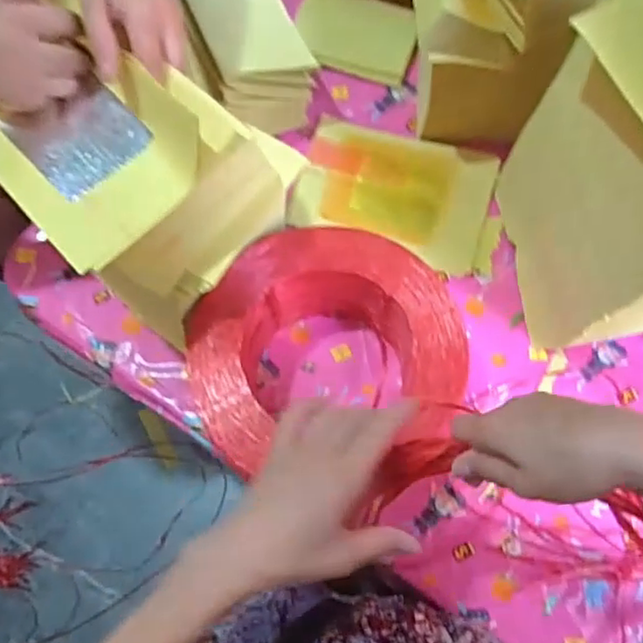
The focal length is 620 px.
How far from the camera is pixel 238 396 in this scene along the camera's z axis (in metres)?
0.573

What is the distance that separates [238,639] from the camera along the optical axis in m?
0.521

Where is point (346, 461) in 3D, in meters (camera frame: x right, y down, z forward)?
(0.016, 0.091, 0.394)

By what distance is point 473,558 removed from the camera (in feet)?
2.010

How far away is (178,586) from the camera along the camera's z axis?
0.357m

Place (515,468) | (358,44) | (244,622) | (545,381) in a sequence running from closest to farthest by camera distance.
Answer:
(515,468), (244,622), (545,381), (358,44)

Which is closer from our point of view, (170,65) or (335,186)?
(170,65)

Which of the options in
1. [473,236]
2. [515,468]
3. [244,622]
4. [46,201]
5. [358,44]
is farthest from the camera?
[358,44]

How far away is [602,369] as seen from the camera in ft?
2.279

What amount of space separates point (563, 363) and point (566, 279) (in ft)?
0.347

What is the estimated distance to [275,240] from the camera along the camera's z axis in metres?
0.620

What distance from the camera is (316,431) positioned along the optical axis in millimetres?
407

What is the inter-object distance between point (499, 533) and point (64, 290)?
1.833 feet

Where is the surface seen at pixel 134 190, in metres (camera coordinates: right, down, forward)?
(-0.149, -0.103, 0.513)

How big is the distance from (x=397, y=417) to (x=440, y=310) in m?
0.228

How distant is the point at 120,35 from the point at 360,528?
1.340ft

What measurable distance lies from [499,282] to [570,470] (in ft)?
1.407

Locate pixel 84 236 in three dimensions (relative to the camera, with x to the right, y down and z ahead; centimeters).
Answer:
(-18.4, -6.5, 49.7)

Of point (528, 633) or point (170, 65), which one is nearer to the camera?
point (170, 65)

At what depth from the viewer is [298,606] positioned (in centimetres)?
56.1

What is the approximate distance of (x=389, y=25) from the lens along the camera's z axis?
32.79 inches

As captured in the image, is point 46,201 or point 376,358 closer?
point 46,201

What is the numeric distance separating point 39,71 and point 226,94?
0.802 feet
